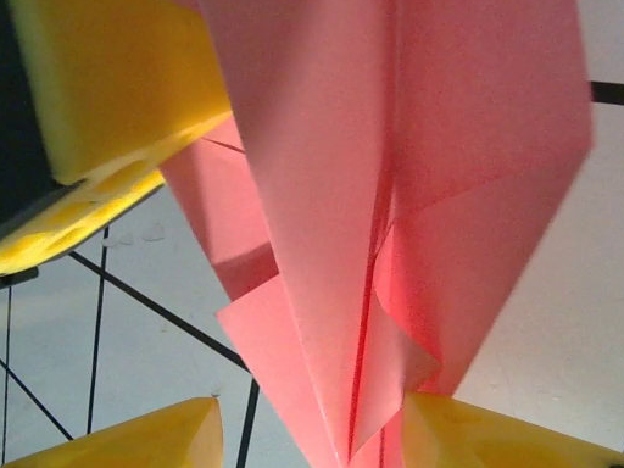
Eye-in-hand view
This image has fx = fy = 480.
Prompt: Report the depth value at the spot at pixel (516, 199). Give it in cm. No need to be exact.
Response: 10 centimetres

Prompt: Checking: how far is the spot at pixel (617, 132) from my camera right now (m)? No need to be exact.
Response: 0.10 metres

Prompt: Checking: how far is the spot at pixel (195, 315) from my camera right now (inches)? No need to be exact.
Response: 7 inches

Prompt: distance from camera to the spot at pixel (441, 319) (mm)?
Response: 107 millimetres

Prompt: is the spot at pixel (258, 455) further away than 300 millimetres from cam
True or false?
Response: False

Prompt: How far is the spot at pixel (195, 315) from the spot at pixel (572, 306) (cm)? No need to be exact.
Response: 13 centimetres

